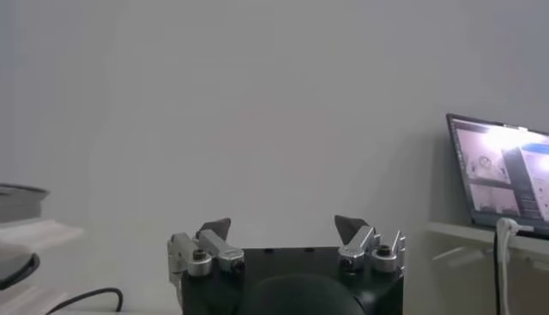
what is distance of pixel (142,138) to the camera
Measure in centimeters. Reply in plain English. Pixel (142,138) lies at roughly 57.5 centimetres from the camera.
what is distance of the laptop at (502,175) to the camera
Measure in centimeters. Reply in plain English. The laptop at (502,175) lies at roughly 68.7 centimetres from the camera.
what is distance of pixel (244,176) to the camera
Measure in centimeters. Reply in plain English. Pixel (244,176) lies at roughly 61.6 centimetres from the camera.
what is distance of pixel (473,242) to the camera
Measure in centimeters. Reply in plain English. Pixel (473,242) lies at roughly 55.5 centimetres from the camera.
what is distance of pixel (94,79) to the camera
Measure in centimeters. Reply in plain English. Pixel (94,79) lies at roughly 56.4 centimetres from the camera.
